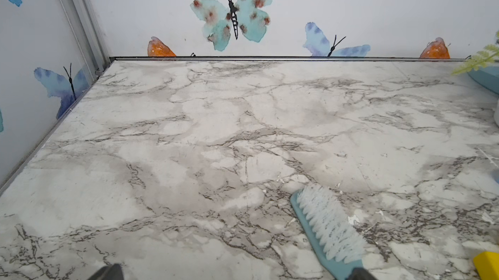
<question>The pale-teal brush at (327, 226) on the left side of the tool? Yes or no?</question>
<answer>No.</answer>
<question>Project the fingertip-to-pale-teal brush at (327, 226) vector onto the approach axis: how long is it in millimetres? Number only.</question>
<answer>83</answer>
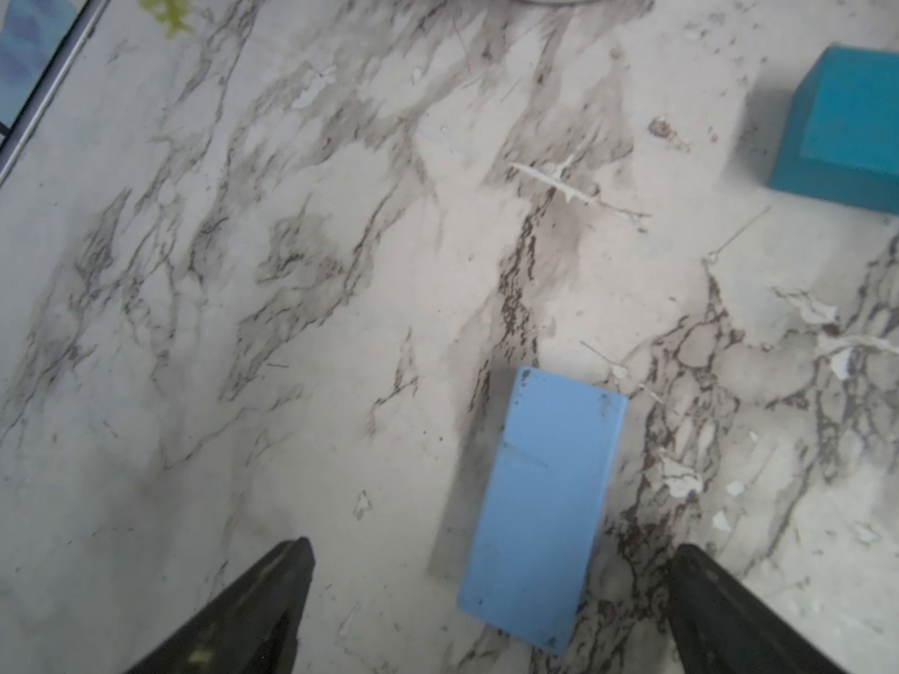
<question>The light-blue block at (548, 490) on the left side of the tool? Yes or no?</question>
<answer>No.</answer>
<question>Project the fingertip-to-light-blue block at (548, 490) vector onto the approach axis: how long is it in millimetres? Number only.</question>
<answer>7</answer>
